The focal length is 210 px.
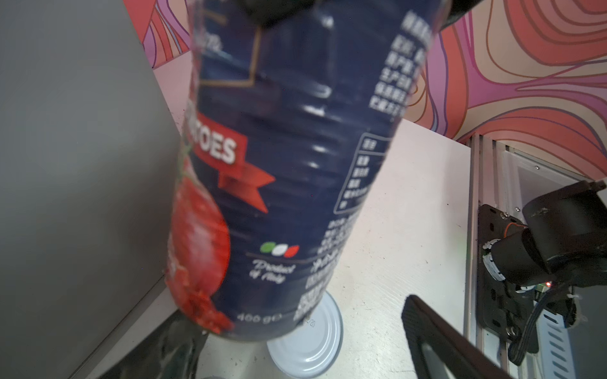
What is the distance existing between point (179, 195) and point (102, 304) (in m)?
0.214

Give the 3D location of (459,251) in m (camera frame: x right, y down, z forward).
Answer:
(0.245, 0.092, 0.338)

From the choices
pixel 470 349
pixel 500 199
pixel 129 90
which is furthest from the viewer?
pixel 500 199

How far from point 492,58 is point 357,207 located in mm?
536

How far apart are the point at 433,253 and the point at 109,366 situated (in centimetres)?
41.8

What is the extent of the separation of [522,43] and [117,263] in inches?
25.44

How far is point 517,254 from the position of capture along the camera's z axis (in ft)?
0.907

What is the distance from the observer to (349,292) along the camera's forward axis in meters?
0.285

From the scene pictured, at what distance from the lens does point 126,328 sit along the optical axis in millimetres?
235

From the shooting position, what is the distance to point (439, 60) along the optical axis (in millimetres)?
443

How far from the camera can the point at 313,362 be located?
0.193 m

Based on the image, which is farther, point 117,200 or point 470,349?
point 117,200

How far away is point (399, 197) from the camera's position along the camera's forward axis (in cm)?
38.0

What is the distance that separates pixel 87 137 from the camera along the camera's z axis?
12.1cm

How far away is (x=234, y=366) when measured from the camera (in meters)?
0.232

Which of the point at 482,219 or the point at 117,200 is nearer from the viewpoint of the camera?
the point at 117,200

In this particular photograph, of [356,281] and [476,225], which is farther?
[476,225]

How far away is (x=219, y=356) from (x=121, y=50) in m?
0.268

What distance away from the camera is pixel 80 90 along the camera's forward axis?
0.356 ft

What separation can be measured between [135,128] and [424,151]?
1.575 feet

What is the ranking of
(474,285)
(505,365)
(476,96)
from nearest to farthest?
(505,365), (474,285), (476,96)

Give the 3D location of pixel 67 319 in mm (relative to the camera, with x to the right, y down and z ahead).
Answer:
(-182, 93, 167)

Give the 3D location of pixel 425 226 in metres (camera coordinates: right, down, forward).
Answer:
(0.201, 0.057, 0.354)
